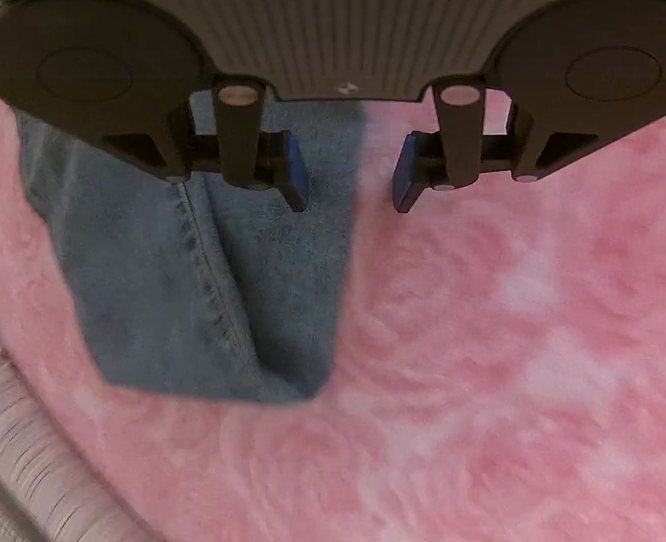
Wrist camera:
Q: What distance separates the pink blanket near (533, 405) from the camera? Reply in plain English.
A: Maybe 15.0 cm.
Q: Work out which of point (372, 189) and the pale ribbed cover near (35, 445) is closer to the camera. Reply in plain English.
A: Point (372, 189) is closer.
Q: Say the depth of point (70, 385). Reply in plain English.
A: Depth: 27.7 cm.
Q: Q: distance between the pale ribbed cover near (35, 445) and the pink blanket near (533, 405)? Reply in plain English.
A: Straight line: 47.2 cm.
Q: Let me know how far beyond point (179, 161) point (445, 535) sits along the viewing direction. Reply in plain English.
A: Point (445, 535) sits 9.8 cm further back.
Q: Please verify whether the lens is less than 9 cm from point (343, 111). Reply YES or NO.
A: NO
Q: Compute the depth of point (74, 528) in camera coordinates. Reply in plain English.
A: Somewhere near 25.9 cm.
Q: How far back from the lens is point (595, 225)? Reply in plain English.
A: Close to 12.4 cm.
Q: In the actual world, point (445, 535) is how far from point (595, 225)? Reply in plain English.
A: I get 19.1 cm.
